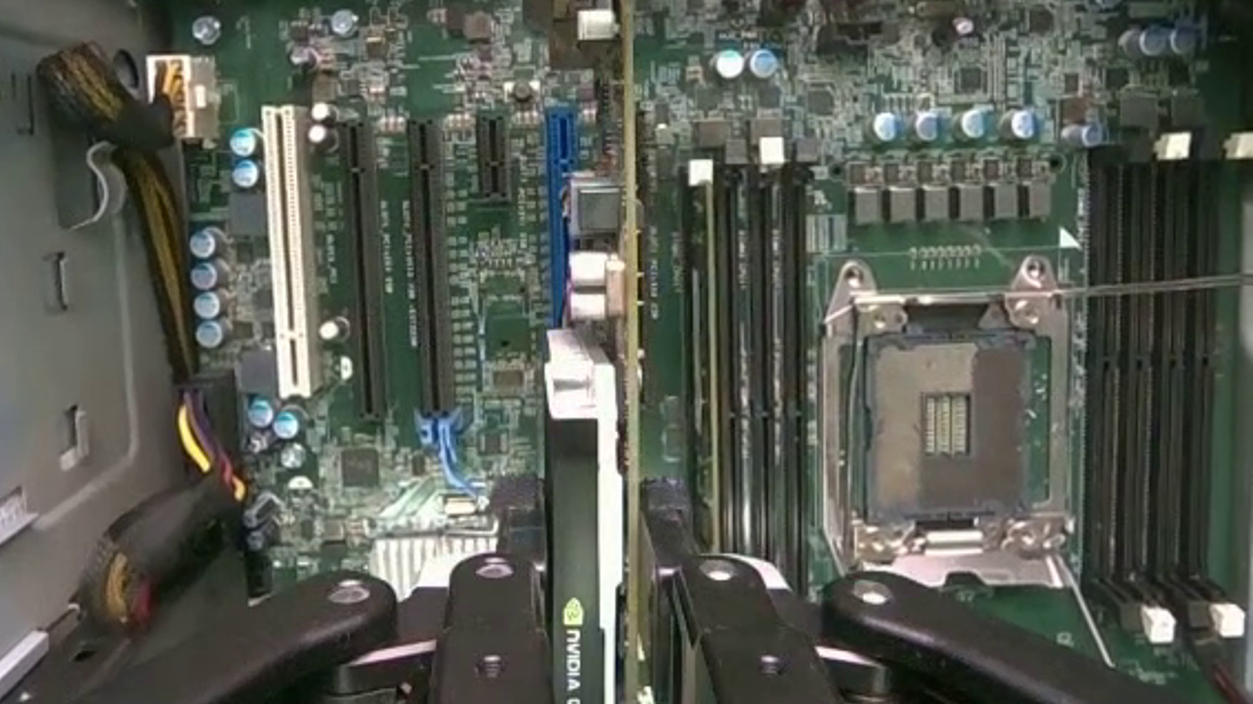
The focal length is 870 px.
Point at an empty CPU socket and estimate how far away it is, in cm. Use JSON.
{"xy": [944, 412], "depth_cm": 26.9}
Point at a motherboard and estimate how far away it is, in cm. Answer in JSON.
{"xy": [437, 94], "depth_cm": 26.4}
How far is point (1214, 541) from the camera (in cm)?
27.1
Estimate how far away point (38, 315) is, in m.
0.202
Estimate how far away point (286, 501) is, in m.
0.274
